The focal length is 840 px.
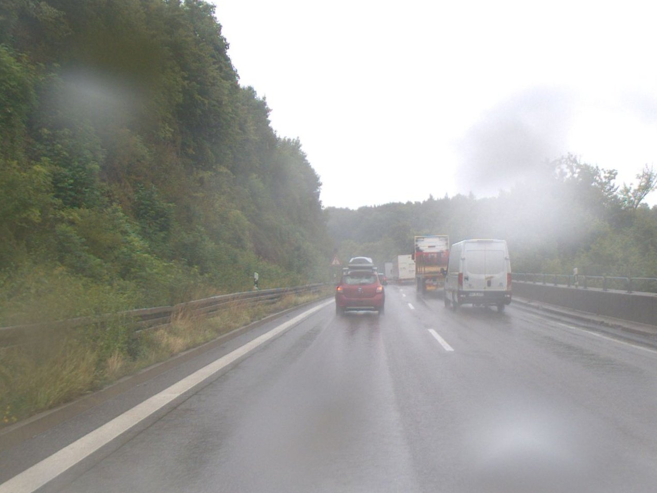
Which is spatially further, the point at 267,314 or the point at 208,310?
the point at 267,314

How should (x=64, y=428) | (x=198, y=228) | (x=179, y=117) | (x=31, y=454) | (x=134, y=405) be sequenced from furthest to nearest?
(x=179, y=117), (x=198, y=228), (x=134, y=405), (x=64, y=428), (x=31, y=454)

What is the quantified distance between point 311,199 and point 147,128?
40186 mm

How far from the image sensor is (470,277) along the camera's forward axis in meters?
29.6

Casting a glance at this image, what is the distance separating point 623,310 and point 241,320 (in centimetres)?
1064

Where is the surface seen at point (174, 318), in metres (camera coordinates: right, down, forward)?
(-2.92, 1.30, 16.12)

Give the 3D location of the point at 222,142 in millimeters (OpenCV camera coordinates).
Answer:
(-7092, -6648, 57066)

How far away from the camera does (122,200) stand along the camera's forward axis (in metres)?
30.6

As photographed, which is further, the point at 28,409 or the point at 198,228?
the point at 198,228

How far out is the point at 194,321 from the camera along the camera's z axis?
58.2 feet

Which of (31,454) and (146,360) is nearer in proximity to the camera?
(31,454)

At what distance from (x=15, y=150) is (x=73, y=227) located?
281 cm

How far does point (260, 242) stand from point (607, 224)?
98.8 feet

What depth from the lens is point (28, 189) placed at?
1982 cm

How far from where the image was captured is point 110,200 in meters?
29.7

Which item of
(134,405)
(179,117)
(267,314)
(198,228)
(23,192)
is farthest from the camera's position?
(179,117)

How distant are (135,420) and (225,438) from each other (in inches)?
59.0

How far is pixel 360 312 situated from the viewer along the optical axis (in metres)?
28.2

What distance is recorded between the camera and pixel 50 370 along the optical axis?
900 centimetres

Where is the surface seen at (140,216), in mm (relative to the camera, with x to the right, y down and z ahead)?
(-6936, -1057, 31373)

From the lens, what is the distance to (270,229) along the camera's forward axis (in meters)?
75.3

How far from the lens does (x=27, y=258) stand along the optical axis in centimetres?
1841

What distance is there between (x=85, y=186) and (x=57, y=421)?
17.0m
